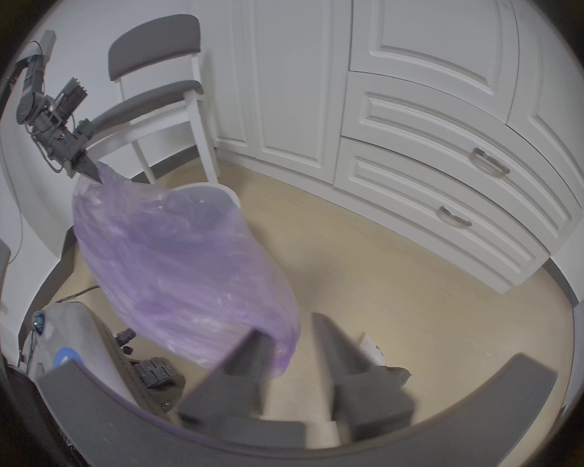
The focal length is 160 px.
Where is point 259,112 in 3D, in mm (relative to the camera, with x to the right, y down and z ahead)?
(-129, -470, 536)

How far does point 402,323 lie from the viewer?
32.4 centimetres

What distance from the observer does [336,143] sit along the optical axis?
0.452 metres

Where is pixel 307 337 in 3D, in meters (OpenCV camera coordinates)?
(0.033, 0.229, 0.321)

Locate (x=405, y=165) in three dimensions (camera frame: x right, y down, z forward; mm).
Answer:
(304, -181, 359)

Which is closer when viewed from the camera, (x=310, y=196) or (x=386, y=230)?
(x=386, y=230)

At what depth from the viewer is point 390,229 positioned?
1.720 feet

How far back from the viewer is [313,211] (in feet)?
1.959

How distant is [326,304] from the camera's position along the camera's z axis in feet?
1.222

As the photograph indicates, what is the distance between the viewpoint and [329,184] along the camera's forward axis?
576 millimetres

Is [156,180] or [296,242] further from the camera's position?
[156,180]

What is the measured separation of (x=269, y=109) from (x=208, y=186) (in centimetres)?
43.1

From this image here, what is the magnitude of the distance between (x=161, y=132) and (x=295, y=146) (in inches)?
34.02

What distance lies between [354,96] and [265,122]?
0.361 m

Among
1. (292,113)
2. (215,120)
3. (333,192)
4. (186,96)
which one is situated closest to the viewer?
(186,96)

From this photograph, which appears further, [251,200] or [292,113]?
[251,200]

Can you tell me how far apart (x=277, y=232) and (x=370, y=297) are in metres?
0.337

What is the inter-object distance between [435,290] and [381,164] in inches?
15.99

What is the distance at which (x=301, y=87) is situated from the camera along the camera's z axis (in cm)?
38.7

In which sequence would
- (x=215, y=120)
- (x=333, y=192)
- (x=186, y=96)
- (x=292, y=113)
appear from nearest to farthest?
(x=186, y=96) → (x=292, y=113) → (x=333, y=192) → (x=215, y=120)

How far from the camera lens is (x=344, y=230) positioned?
0.532 metres

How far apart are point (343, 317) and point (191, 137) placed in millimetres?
1271

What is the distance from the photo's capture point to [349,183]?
512 mm
